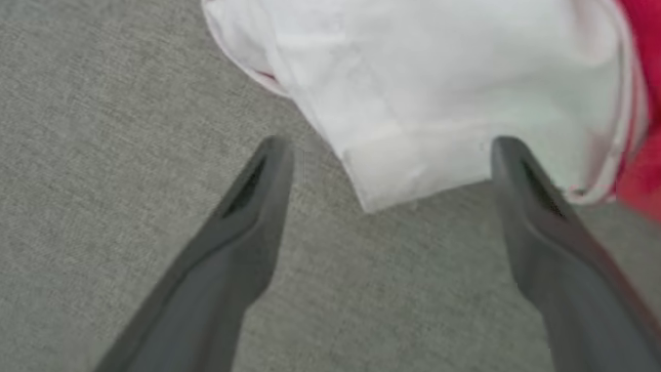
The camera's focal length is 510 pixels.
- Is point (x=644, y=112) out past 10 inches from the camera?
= no
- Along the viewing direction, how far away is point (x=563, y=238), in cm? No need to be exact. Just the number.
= 8
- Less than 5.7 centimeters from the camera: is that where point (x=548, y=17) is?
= no
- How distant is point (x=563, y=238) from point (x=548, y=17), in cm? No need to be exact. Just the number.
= 4
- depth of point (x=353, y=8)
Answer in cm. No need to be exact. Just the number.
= 10
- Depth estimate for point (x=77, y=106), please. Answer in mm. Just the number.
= 165
